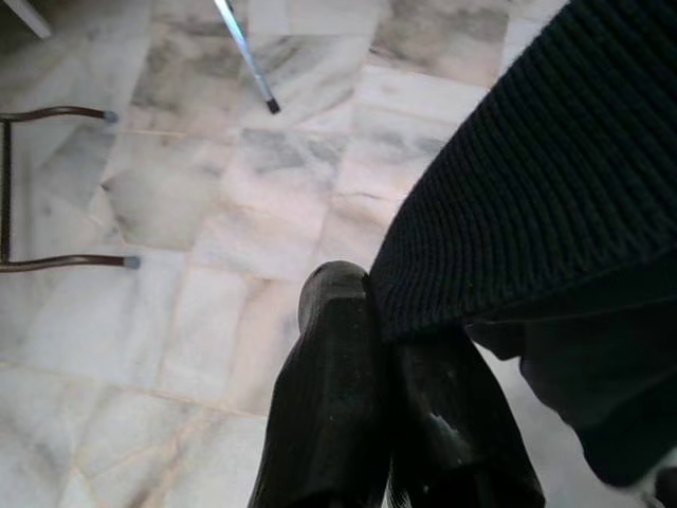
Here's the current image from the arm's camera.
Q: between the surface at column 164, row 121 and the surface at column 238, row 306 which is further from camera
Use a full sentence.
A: Of the two, the surface at column 164, row 121 and the surface at column 238, row 306, the farther is the surface at column 164, row 121.
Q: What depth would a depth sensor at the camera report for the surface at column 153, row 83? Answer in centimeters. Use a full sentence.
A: The distance from the camera to the surface at column 153, row 83 comes out to 112.9 centimetres.
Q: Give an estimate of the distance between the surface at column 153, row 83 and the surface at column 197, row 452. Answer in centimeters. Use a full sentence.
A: The Euclidean distance from the surface at column 153, row 83 to the surface at column 197, row 452 measures 92.5 centimetres.
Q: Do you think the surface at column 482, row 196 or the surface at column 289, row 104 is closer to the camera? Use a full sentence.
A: From the camera's viewpoint, the closer of the surface at column 482, row 196 and the surface at column 289, row 104 is the surface at column 482, row 196.
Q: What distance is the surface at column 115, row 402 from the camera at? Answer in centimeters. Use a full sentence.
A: In this image, the depth of the surface at column 115, row 402 is roughly 78.5 centimetres.
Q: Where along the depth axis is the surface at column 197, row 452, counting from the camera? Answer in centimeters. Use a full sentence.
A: Relative to the camera, the surface at column 197, row 452 sits at a depth of 72.4 centimetres.
